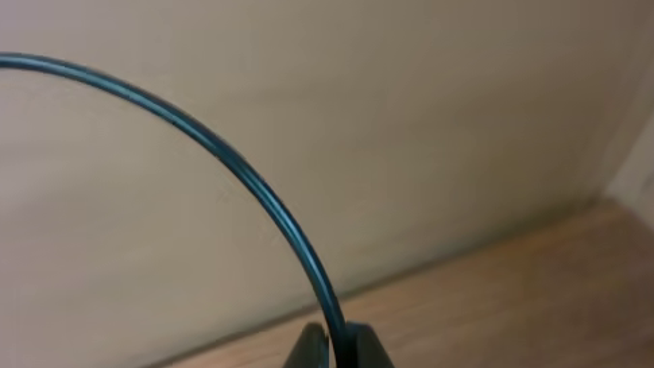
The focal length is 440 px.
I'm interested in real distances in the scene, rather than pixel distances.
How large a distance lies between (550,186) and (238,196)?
310mm

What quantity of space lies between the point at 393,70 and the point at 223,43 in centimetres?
10.2

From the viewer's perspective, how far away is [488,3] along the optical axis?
25.3 cm

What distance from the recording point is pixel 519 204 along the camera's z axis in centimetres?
42.5

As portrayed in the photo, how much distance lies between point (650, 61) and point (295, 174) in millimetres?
304

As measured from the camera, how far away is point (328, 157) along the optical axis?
0.962 feet

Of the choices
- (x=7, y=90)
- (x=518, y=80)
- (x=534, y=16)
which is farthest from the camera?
(x=518, y=80)

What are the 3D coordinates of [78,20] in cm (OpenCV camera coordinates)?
(-10.5, -6.9, 18.7)

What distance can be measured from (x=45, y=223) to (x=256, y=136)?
0.13 m

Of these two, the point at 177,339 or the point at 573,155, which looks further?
the point at 573,155

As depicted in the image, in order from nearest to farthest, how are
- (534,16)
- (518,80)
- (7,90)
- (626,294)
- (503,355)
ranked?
(7,90) < (534,16) < (518,80) < (503,355) < (626,294)

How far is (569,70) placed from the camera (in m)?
0.32

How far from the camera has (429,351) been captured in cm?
36.5

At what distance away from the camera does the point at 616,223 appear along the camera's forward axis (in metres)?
0.44

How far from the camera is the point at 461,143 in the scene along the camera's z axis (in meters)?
0.33

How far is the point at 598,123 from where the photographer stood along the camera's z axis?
1.243 ft

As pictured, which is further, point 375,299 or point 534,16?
point 375,299

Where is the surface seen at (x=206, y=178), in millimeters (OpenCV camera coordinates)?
(-73, -3, 269)

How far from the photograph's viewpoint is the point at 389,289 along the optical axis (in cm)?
40.9

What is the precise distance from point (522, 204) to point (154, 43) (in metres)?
0.36

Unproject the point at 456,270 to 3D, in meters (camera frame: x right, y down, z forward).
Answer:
(0.125, 0.083, 0.417)

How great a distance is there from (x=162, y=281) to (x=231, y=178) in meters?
0.10

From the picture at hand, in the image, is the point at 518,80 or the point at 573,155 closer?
the point at 518,80
